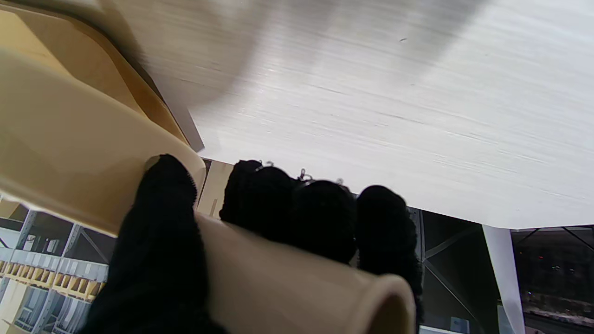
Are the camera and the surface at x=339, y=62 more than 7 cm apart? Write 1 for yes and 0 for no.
1
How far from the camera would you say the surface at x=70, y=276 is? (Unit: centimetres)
Around 61.3 cm.
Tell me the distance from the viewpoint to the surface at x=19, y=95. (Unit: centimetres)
Around 7.9 cm.
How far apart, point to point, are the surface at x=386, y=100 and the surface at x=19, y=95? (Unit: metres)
Around 0.198 m.
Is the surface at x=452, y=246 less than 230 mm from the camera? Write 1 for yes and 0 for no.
0
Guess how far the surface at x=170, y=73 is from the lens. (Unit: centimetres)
Around 21.4 cm.
